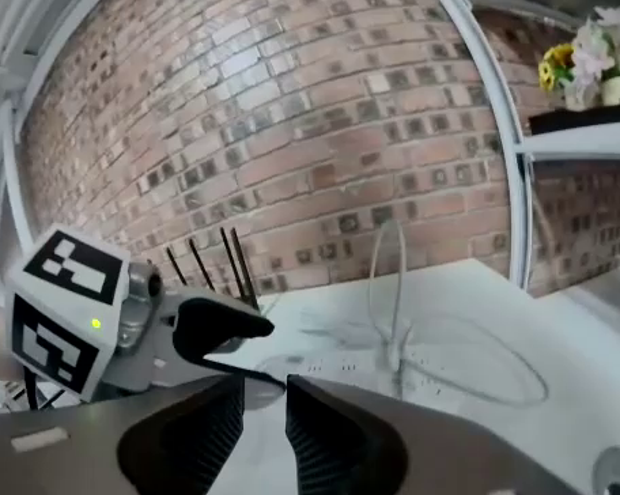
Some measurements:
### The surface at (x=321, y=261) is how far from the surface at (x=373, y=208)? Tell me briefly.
Roughly 17.8 cm in a straight line.

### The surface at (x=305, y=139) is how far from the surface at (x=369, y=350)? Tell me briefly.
Roughly 44.7 cm in a straight line.

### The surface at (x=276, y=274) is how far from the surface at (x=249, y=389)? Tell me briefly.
Roughly 43.8 cm in a straight line.

